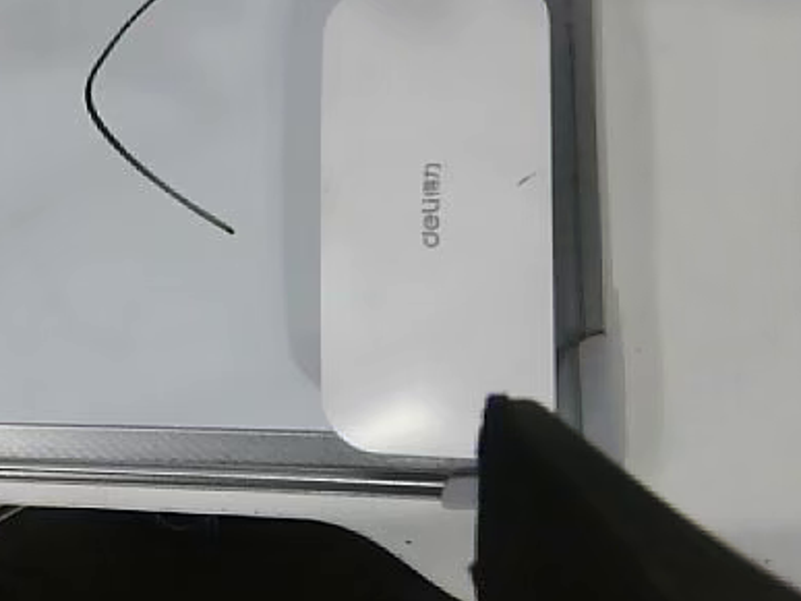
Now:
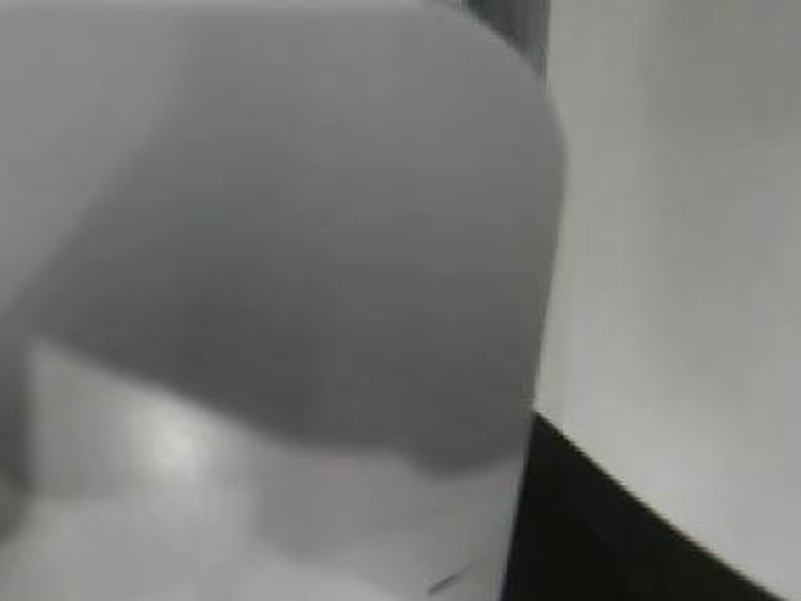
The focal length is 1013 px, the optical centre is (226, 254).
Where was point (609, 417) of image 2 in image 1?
out of view
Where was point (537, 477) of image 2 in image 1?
on the gripper
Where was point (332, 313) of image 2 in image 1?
out of view
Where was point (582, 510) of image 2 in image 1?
on the gripper
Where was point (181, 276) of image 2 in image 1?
out of view
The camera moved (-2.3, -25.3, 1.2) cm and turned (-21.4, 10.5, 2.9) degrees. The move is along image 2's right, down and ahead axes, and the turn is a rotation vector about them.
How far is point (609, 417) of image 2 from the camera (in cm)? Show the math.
Same point in image 1: out of view, so can't triangulate
Depth by eye ≈ 24.1 cm
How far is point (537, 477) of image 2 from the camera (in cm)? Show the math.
Same point in image 1: it moves with the camera, so can't triangulate
Depth by eye ≈ 9.7 cm
